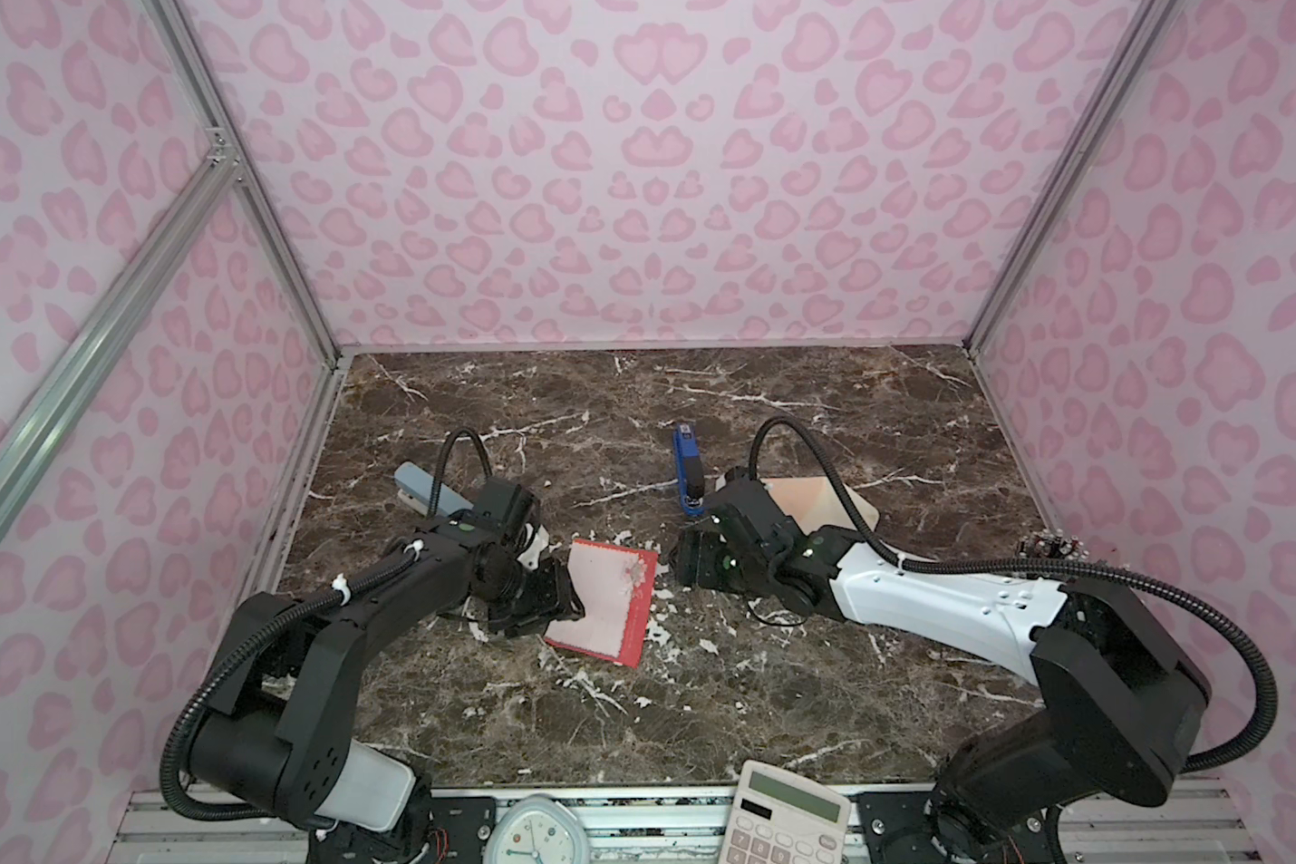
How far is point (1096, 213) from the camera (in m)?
0.980
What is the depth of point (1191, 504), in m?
0.828
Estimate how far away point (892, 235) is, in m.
1.099
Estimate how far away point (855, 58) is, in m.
0.891
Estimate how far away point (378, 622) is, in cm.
51.8
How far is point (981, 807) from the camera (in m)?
0.622
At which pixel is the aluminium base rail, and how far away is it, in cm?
(650, 837), 75.5 cm
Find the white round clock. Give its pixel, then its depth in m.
(536, 851), 0.713 m
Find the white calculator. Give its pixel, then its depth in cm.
(782, 847), 72.1 cm
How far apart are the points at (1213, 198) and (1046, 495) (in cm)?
47.7
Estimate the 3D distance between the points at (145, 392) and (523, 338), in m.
0.600
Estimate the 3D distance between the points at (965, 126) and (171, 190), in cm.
107.0
